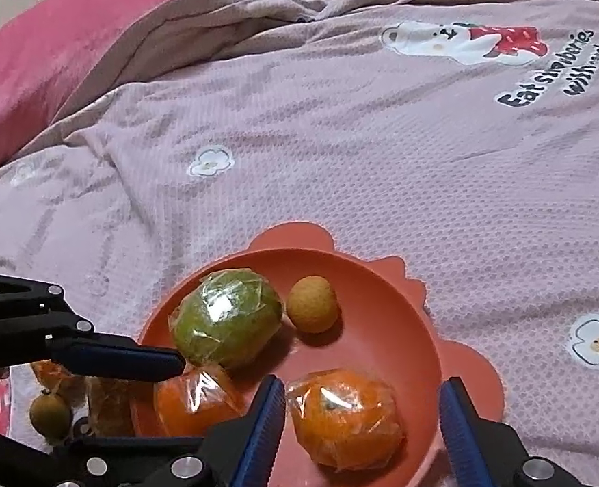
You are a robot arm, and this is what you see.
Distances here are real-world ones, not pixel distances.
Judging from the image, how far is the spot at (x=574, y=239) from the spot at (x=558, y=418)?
Looks like 10.2 centimeters.
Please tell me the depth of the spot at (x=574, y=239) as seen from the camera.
18.9 centimeters from the camera.
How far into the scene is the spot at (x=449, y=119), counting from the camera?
I'd estimate 28.0 centimeters.
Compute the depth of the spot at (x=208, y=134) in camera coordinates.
It's about 31.7 centimeters away.
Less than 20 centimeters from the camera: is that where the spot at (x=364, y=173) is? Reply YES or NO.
NO
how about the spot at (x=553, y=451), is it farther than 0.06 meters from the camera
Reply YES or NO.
YES
